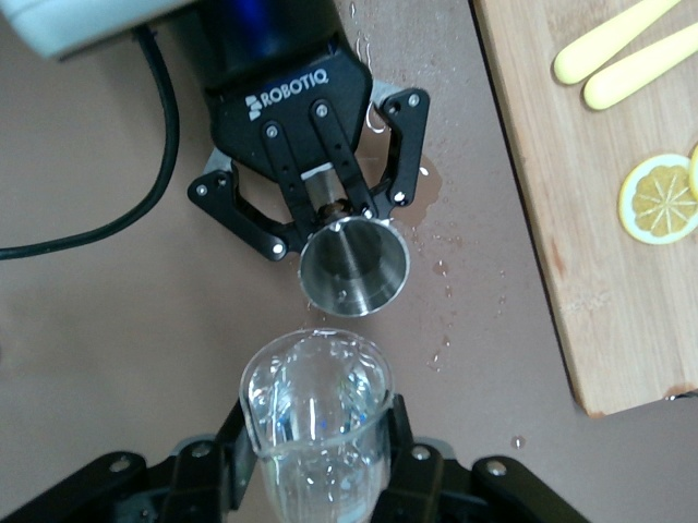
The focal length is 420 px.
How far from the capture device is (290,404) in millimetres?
147

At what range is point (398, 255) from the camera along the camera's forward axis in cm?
17.3

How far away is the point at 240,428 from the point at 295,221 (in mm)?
88

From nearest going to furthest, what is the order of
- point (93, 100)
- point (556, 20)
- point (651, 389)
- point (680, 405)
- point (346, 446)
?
point (346, 446) → point (556, 20) → point (93, 100) → point (651, 389) → point (680, 405)

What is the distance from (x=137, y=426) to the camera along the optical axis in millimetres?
341

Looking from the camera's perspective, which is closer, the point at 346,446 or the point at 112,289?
the point at 346,446

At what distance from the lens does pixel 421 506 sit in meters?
0.088

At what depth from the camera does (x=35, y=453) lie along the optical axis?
1.138 feet

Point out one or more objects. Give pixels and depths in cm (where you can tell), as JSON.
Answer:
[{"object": "steel cup", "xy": [354, 268], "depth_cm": 18.5}, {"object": "bench", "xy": [131, 349], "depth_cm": 32.6}, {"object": "glass", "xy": [316, 405]}]

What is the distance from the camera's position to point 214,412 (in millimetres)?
337

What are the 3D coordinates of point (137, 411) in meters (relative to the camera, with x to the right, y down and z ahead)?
(-0.172, 0.119, 0.338)

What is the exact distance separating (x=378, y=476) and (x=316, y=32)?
0.159m

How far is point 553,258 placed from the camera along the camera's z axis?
289 mm

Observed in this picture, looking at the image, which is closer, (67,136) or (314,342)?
(314,342)

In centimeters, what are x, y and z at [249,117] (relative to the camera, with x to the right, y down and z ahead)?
(-4.0, -5.7, 16.3)

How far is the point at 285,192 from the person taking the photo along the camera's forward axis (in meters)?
0.176

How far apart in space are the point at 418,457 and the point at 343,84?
0.431ft

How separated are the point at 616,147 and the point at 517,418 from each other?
8.38 inches
